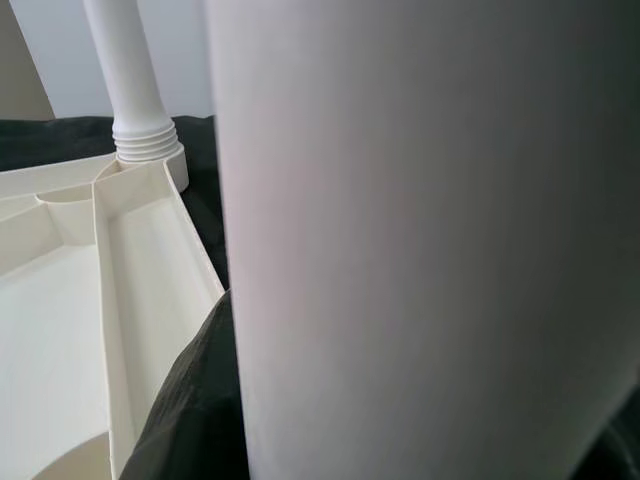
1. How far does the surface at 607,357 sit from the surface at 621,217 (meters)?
0.024 meters
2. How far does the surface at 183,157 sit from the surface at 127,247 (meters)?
0.110 meters
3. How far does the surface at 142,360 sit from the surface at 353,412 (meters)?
0.162 meters
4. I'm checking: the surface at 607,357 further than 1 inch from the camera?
yes
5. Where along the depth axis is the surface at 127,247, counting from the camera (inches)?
11.3 inches
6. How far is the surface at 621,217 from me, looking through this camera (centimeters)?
5.0 centimeters
